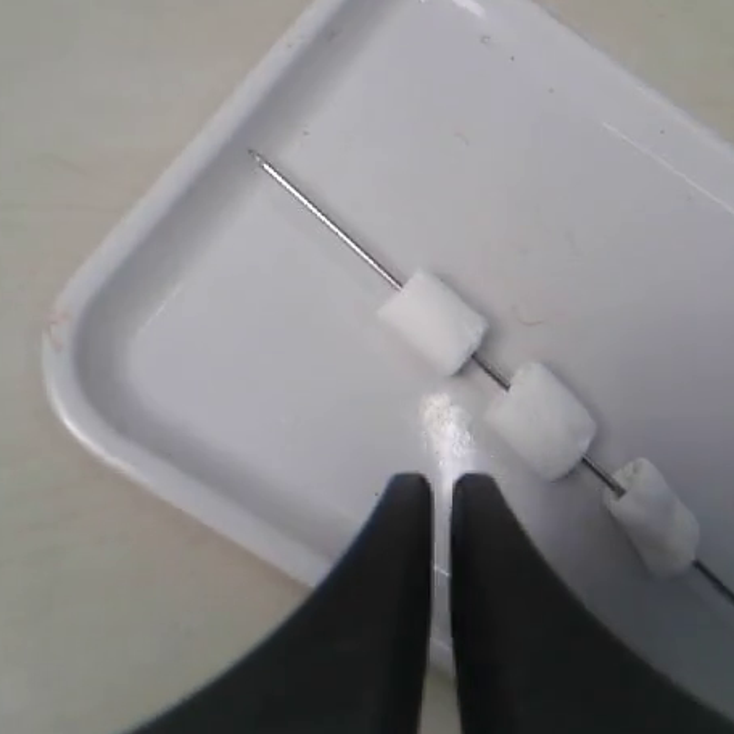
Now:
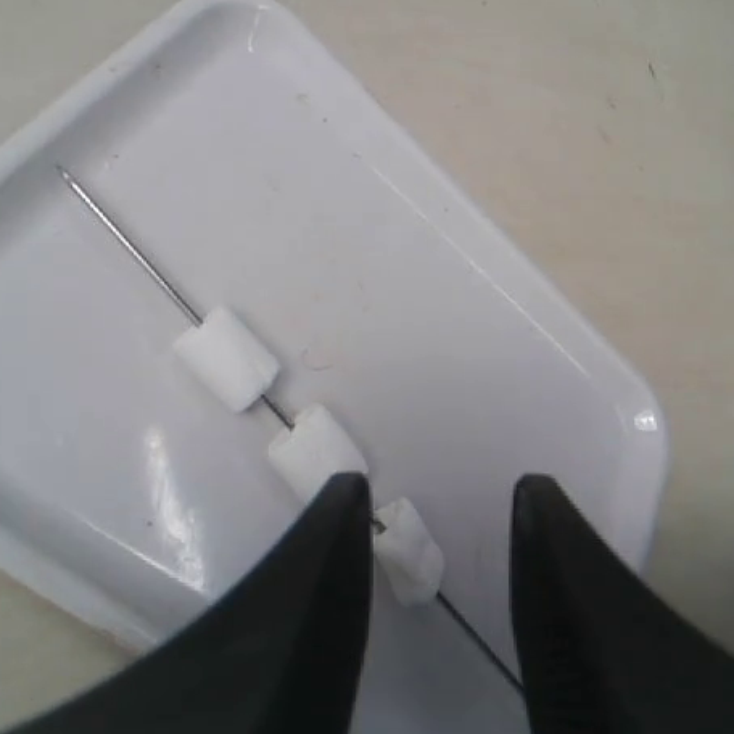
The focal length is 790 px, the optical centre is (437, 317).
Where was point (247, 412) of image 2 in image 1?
[458, 375]
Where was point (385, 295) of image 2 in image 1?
[598, 237]
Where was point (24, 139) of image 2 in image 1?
[216, 127]
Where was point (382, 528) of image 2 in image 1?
[621, 492]
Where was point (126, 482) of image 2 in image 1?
[346, 453]
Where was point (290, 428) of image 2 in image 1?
[506, 389]
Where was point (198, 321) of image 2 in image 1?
[400, 286]
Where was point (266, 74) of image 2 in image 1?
[444, 22]
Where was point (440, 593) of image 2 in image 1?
[699, 563]
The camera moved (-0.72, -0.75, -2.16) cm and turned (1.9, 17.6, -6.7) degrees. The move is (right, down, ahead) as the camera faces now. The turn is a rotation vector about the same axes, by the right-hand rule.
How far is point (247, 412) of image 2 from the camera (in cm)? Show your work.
In image 1: (458, 375)
Lens distortion: small
Corrected for the turn = (458, 375) rotated by (-1.9, -17.6, 6.7) degrees = (201, 392)
Parallax in x = 201 - 247 = -46 px
Pixels from centre = 201 - 437 = -236 px
Depth = (focal length * move right - pixels from centre * move ahead) / parallax = (790 * (-0.72) - (-236) * (-2.16)) / (-46) = (-568.8 - 509.76) / (-46) = -1078.56 / (-46) = 23.4 cm
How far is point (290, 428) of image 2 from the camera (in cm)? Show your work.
In image 1: (506, 389)
Lens distortion: small
Corrected for the turn = (506, 389) rotated by (-1.9, -17.6, 6.7) degrees = (250, 411)
Parallax in x = 250 - 290 = -40 px
Pixels from centre = 250 - 437 = -187 px
Depth = (focal length * move right - pixels from centre * move ahead) / parallax = (790 * (-0.72) - (-187) * (-2.16)) / (-40) = (-568.8 - 403.92) / (-40) = -972.72 / (-40) = 24.3 cm
